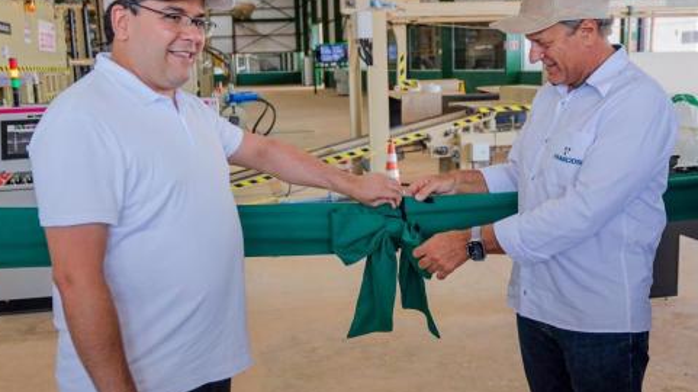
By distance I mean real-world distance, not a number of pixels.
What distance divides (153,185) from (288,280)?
3.49 meters

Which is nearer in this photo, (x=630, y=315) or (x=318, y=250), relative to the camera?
(x=630, y=315)

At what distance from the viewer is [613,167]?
1571 mm

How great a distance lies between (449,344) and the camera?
3.69 metres

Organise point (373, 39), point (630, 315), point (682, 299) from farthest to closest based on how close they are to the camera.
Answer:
point (373, 39) → point (682, 299) → point (630, 315)

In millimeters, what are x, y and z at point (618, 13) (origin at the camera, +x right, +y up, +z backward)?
(2539, 1713, -6458)

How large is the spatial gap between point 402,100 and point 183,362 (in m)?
7.53

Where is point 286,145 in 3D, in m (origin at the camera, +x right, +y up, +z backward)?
(-0.18, 0.14, -2.02)

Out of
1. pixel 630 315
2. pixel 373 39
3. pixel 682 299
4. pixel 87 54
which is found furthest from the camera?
pixel 87 54

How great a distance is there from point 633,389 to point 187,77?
132 centimetres

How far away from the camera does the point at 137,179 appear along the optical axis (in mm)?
1363

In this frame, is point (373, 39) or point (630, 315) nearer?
point (630, 315)

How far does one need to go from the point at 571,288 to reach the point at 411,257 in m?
0.51

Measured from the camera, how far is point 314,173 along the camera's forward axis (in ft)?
6.67

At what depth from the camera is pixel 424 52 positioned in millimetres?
22162

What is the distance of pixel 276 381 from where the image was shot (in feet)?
11.1

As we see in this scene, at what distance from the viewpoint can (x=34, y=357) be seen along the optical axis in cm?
374

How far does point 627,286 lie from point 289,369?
84.5 inches

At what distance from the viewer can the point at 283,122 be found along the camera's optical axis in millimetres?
15738

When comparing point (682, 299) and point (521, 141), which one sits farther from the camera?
point (682, 299)

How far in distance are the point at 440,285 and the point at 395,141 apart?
2353 millimetres

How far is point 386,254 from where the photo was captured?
207 cm

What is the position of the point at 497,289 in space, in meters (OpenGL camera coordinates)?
(0.95, -0.60, -4.46)
